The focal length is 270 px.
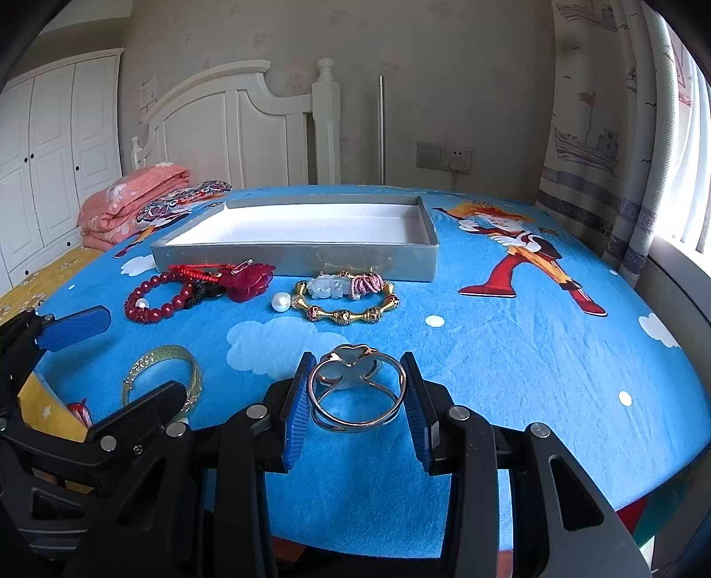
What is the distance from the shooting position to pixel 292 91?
806 mm

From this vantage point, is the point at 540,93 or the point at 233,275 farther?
the point at 540,93

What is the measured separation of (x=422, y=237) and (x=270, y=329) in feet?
0.607

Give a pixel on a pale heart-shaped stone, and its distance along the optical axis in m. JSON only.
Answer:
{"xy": [353, 372], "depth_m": 0.125}

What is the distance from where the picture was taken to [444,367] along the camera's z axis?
14.4 cm

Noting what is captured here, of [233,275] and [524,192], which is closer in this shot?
[233,275]

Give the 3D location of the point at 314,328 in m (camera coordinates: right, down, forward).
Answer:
(-0.028, 0.022, 0.175)

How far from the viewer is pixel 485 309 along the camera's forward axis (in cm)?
18.8

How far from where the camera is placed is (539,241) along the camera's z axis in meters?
0.313

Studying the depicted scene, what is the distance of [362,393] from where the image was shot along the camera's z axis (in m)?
0.133

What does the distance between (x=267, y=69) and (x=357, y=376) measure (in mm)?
1173

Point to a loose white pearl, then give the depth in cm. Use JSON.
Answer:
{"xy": [281, 303], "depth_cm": 18.6}

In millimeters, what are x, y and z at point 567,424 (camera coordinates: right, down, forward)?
(109, 68, 99)

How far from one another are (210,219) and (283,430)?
0.361 m

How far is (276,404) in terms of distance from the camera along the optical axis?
8.5 centimetres

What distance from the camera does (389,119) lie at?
0.761 meters

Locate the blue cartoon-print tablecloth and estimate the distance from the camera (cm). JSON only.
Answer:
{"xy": [511, 355], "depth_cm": 14.7}

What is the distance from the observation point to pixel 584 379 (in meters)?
0.121

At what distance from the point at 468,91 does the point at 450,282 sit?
779 millimetres

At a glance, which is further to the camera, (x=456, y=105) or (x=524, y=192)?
(x=524, y=192)
